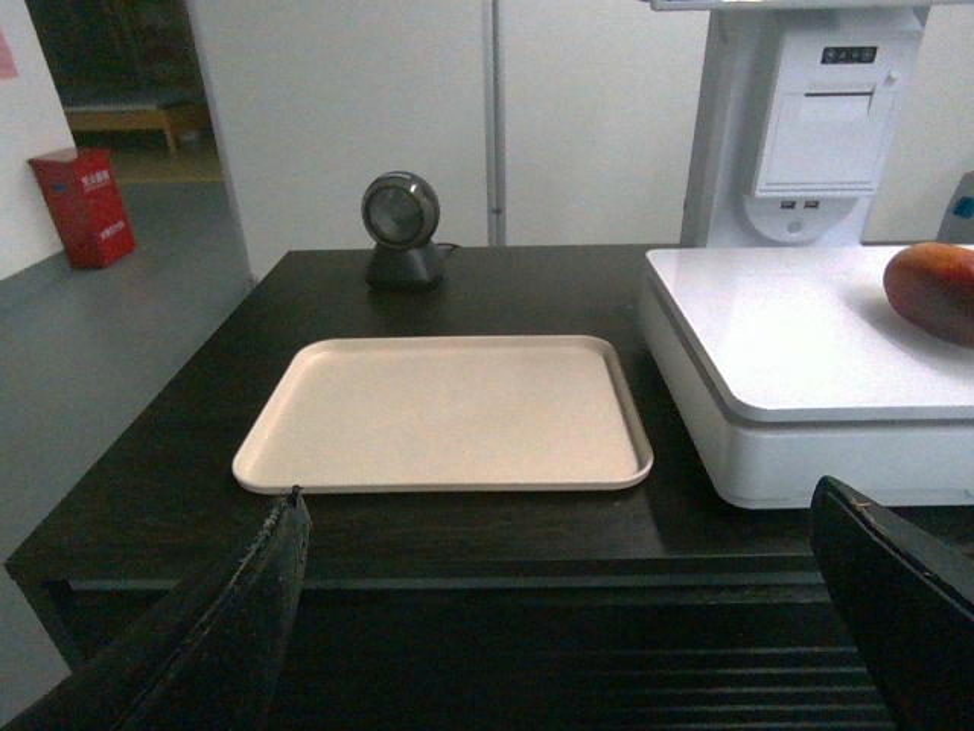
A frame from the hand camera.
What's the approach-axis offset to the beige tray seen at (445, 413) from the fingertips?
34.3 cm.

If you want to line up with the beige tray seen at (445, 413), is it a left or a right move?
Left.

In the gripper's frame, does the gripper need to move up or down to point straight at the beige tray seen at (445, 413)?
Down.

